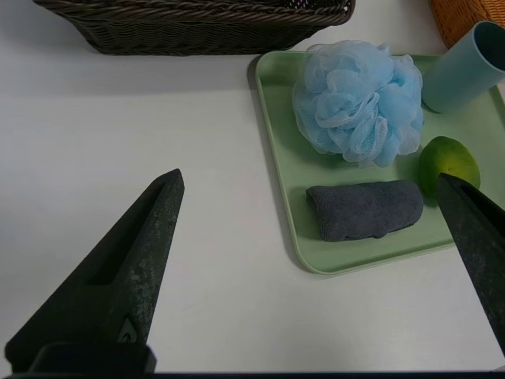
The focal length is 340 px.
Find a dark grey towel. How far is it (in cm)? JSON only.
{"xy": [367, 209], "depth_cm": 32.8}
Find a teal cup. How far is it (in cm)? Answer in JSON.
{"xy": [482, 59], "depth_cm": 37.0}
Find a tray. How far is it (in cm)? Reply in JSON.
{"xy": [480, 125], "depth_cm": 49.0}
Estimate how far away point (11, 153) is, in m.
0.299
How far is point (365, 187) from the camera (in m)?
0.349
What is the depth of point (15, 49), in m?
0.330
